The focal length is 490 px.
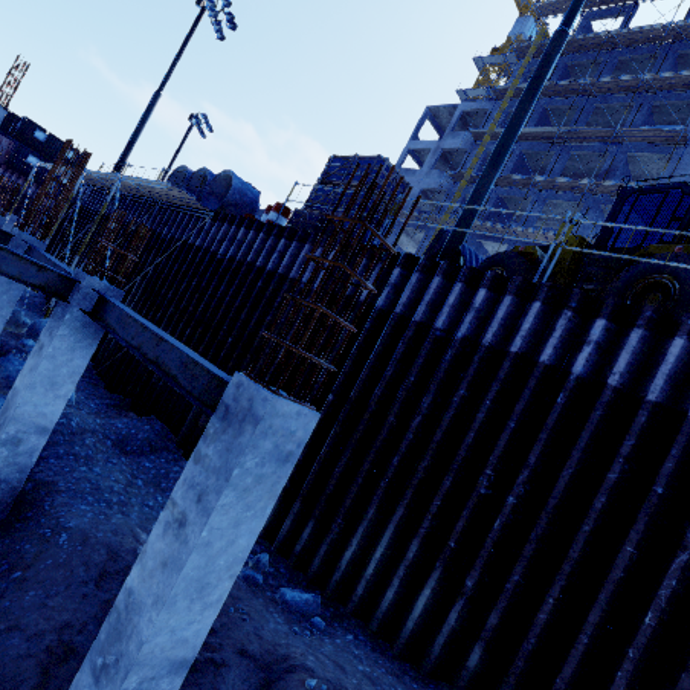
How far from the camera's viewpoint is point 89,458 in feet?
32.9

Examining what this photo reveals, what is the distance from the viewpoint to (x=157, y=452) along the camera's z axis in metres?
11.6

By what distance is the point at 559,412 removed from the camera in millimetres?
6851

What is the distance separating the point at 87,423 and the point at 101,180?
12586 mm

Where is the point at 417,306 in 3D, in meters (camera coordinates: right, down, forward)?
(1.38, -0.72, 9.30)

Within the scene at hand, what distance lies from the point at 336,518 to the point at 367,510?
2.13ft

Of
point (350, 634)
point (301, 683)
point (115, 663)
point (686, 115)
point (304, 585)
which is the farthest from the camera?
point (686, 115)

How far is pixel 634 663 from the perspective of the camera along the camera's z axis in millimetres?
5311

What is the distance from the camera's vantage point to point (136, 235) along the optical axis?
7.82 metres

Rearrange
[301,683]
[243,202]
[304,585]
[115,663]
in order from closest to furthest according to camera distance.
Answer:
[115,663] → [301,683] → [304,585] → [243,202]

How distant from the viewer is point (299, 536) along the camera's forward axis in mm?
8971

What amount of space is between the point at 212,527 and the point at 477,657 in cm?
456

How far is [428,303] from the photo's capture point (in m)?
9.01

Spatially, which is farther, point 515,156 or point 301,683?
point 515,156

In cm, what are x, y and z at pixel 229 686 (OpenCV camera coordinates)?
(-130, 386, 535)

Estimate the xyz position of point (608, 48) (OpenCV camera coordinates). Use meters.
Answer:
(19.83, -22.23, 37.63)

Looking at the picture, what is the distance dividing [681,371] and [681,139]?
32908 mm

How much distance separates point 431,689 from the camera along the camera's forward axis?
6.23m

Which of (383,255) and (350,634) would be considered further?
(383,255)

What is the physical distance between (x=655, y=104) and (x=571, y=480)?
3788cm

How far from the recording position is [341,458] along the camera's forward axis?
29.4ft

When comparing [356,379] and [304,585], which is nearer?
[304,585]

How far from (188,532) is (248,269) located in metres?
9.93
